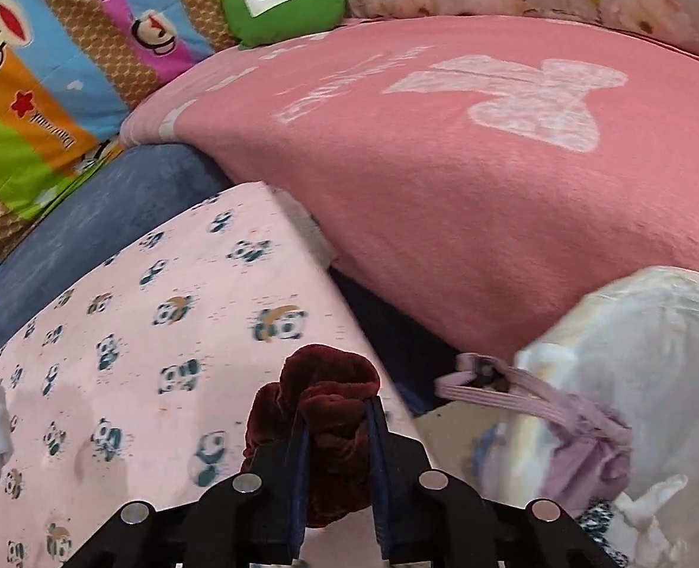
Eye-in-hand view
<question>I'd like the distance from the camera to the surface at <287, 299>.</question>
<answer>232 mm</answer>
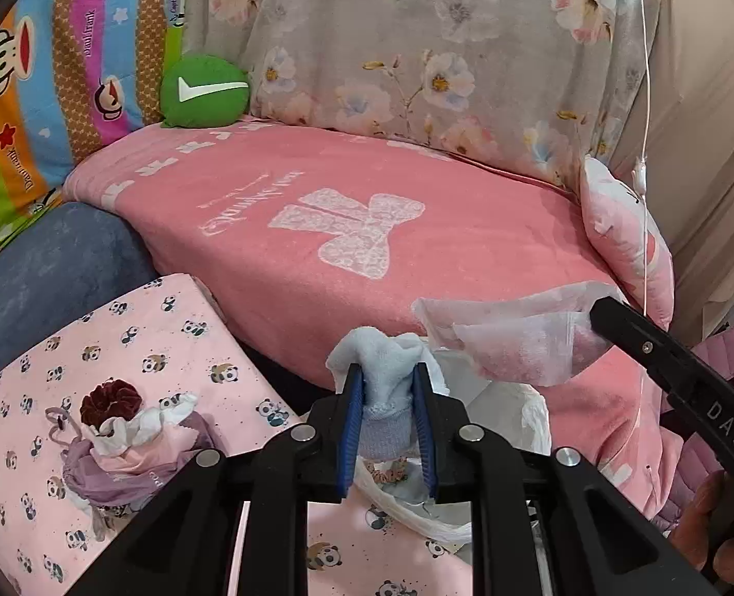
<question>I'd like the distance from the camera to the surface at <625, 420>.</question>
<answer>337 mm</answer>
